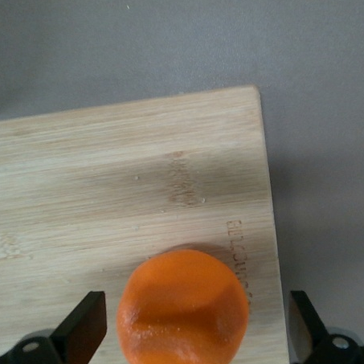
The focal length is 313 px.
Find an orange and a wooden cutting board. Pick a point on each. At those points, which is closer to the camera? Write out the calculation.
Orange: at (184, 309), depth ≈ 15.3 cm
Wooden cutting board: at (78, 193), depth ≈ 20.3 cm
Comparison: 15.3 < 20.3
Closer to the camera: orange
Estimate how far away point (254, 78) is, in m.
0.203
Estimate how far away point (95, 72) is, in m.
0.202
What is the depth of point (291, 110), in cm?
20.7
